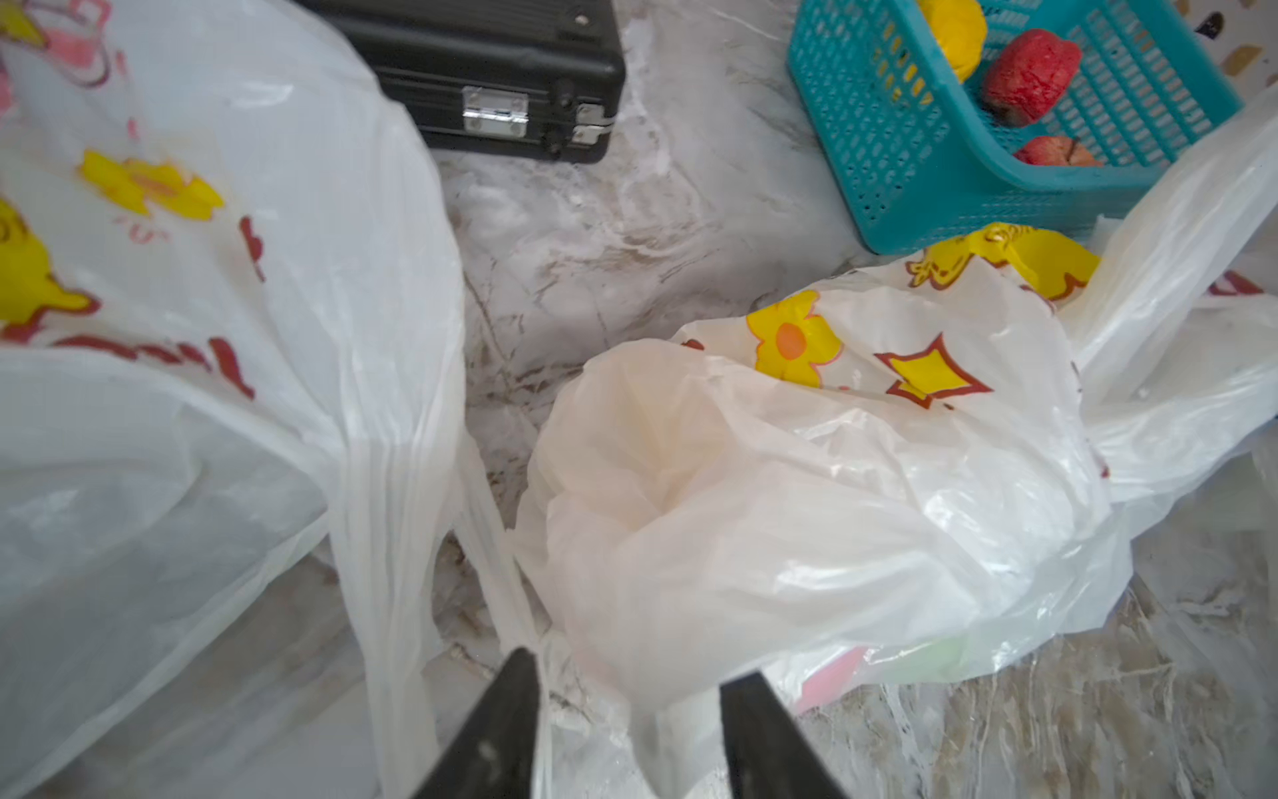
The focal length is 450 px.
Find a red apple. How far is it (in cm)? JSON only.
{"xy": [1032, 73], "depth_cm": 39.0}
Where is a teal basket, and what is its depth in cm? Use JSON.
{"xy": [929, 173], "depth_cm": 25.9}
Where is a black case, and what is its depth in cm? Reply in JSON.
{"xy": [503, 76], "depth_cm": 22.3}
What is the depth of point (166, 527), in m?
0.17
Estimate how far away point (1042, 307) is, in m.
0.14
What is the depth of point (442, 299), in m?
0.16
